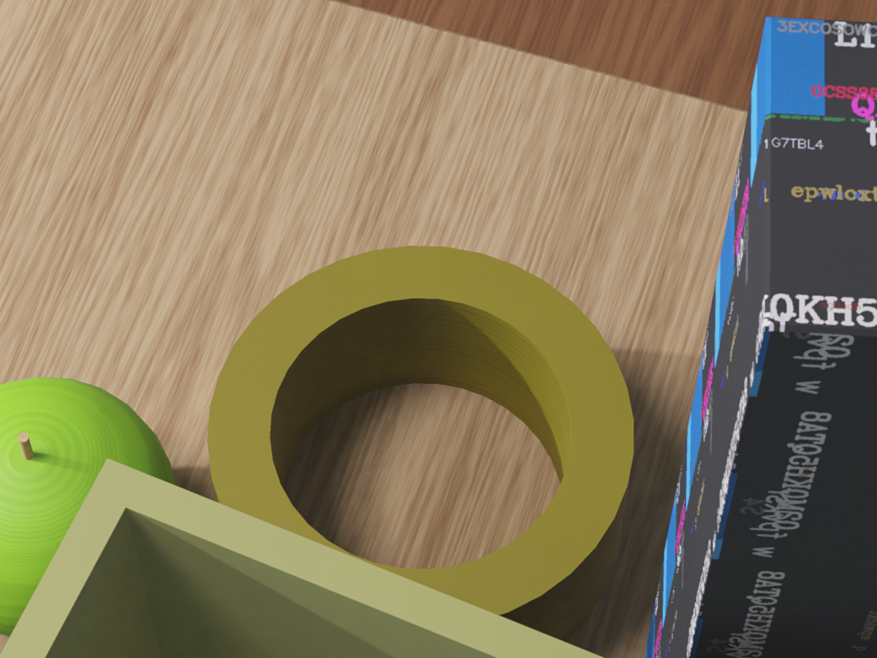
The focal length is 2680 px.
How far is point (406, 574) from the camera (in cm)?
65.4
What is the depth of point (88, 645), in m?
0.54
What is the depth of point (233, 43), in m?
0.79
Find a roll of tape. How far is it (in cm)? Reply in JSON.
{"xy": [452, 343], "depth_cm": 71.1}
